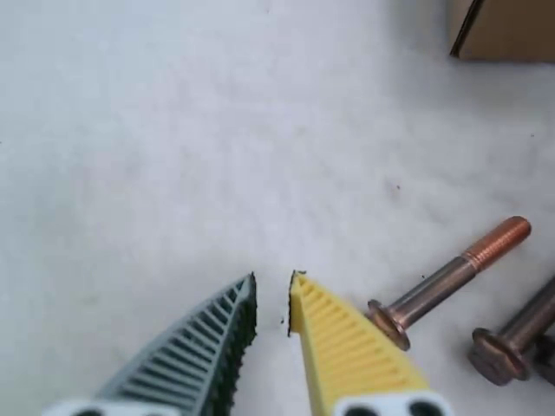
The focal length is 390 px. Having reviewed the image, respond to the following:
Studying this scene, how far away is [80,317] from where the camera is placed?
17.0 centimetres

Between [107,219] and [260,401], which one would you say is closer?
[260,401]

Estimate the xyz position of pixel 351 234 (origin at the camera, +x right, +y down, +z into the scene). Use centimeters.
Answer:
(3.1, 1.1, 16.8)

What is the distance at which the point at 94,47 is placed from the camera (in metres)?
0.219

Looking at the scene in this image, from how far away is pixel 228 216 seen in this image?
6.99 inches

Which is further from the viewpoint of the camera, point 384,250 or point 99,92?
point 99,92

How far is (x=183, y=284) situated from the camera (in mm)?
170

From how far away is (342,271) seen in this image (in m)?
0.163

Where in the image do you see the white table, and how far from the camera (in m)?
(174,130), 0.195 m

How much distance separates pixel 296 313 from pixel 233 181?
8.8 cm

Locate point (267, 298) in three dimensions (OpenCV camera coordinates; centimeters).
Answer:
(-0.5, 3.8, 16.4)

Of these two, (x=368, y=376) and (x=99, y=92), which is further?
(x=99, y=92)

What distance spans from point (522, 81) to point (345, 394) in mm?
175

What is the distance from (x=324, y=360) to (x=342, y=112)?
13.2 centimetres

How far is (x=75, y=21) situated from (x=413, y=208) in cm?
21.4

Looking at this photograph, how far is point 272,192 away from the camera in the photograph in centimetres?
17.9

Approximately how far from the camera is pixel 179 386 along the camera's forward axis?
3.13 inches

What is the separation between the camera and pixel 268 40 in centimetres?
20.7
